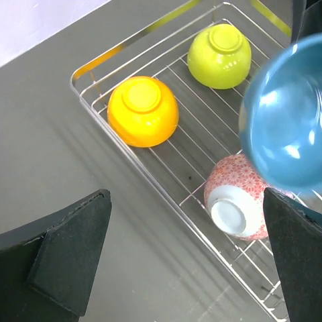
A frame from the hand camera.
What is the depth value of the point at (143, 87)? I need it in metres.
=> Close to 0.370 metres.
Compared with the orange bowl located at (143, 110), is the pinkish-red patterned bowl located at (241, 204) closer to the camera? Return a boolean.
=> True
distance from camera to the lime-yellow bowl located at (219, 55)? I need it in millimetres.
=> That's 406 millimetres.
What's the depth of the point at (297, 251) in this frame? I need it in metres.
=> It's roughly 0.097 metres from the lens.
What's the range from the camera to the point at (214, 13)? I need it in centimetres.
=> Maybe 52.6 centimetres.
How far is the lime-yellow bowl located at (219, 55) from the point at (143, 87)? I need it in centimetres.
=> ~13.6 centimetres
